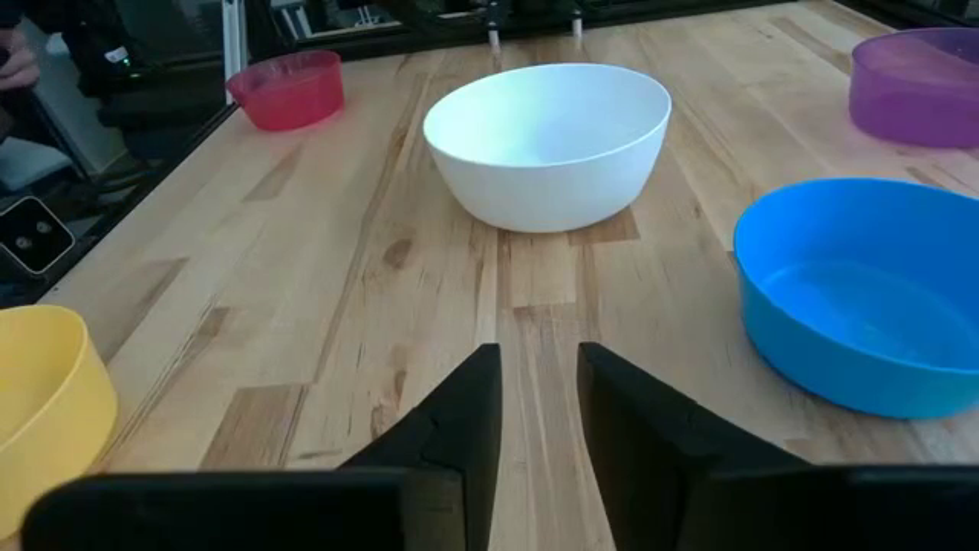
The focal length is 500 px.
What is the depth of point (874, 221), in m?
0.246
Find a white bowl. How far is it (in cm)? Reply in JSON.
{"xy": [548, 138], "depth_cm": 39.8}
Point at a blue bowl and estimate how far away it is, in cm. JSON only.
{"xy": [865, 299], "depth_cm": 24.5}
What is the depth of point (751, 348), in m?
0.235
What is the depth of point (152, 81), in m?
0.726
